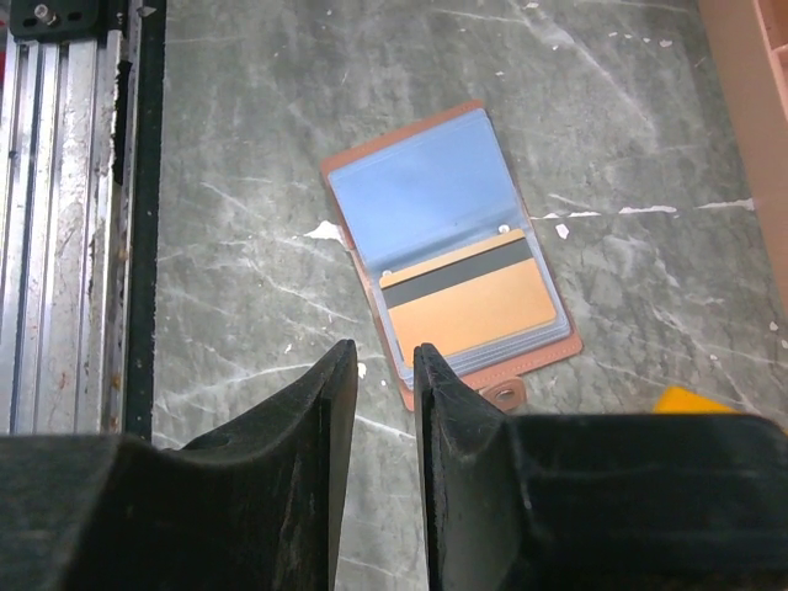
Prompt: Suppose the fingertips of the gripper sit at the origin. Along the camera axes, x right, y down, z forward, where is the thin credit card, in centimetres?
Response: [4.5, -1.5, 11.6]

